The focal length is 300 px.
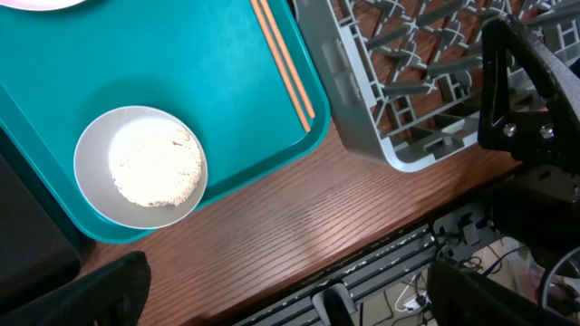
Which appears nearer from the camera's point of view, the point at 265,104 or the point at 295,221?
the point at 265,104

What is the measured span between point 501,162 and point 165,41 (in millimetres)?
433

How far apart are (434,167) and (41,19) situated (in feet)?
1.493

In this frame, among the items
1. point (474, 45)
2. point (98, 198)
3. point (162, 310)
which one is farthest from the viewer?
point (162, 310)

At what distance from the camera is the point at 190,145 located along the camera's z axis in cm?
31.3

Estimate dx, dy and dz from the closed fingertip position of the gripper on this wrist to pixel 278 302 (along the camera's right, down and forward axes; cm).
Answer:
(-1.4, 13.6, 26.6)

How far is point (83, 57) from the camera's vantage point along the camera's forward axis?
292 mm

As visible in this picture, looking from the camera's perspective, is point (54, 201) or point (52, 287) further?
point (52, 287)

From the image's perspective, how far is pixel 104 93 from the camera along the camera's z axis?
0.989 feet

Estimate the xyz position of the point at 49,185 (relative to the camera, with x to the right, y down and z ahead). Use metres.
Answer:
(-0.246, 0.021, 0.296)

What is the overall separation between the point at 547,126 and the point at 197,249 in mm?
341

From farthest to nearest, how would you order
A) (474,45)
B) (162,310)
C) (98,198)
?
(162,310) → (474,45) → (98,198)

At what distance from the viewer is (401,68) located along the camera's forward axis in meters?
0.314

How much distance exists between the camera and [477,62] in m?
0.256

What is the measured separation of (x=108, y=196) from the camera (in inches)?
11.60

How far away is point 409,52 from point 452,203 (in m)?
0.204

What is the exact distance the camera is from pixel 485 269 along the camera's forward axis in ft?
1.294

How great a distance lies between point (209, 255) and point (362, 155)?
0.217 meters

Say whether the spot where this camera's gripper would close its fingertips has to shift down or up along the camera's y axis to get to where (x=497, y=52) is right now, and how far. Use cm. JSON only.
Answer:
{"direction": "up", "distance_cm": 9.4}

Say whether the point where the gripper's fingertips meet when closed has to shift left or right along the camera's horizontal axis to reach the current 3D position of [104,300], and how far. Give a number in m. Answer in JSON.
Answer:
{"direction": "left", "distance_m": 0.046}

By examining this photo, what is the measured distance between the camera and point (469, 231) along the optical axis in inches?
14.15

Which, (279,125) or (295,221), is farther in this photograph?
(295,221)

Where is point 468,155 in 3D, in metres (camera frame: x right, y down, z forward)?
(0.226, -0.011, 0.373)

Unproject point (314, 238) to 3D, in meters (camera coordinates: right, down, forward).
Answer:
(0.030, 0.094, 0.371)

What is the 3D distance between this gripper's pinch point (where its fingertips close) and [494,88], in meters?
0.159

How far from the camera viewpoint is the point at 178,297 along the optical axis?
36.2 centimetres

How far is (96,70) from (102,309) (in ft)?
0.985
